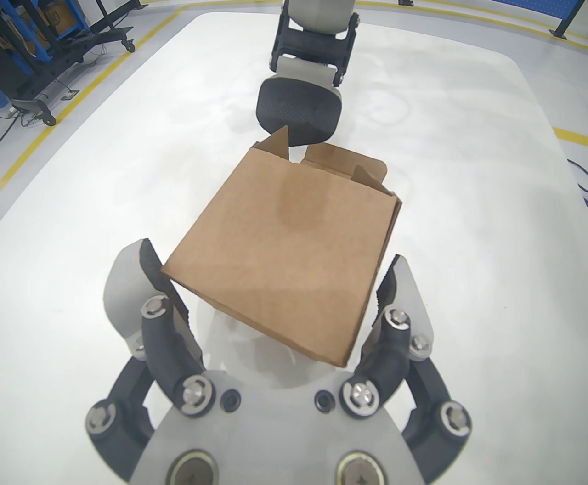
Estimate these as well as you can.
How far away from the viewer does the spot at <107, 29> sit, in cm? Its depth is about 204.4 cm.
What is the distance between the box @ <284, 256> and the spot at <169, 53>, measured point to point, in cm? About 44.0 cm.
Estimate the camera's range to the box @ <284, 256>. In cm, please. 9.3 cm.
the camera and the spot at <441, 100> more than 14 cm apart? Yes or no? Yes
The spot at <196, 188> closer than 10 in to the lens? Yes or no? Yes
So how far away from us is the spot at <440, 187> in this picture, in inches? I'd estimate 8.2 in.
